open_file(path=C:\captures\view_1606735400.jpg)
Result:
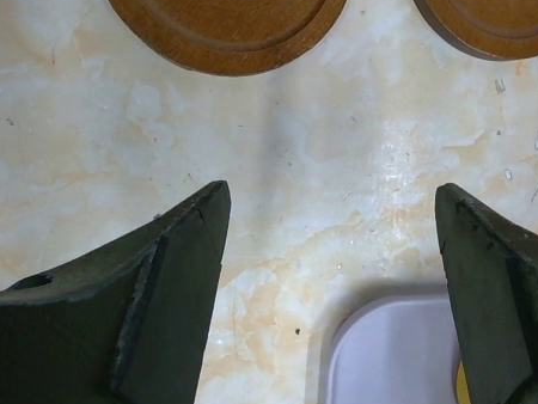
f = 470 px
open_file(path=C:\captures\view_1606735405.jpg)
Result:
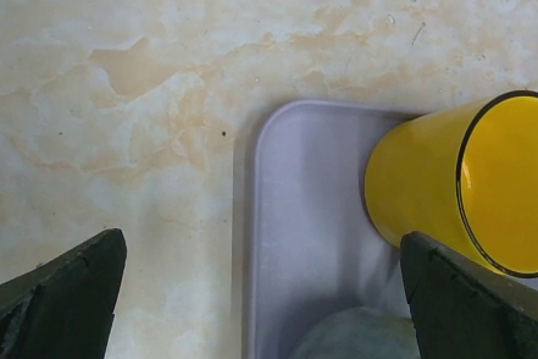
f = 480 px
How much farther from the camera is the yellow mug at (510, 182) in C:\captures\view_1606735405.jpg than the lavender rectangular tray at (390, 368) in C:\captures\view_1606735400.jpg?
3.8 cm.
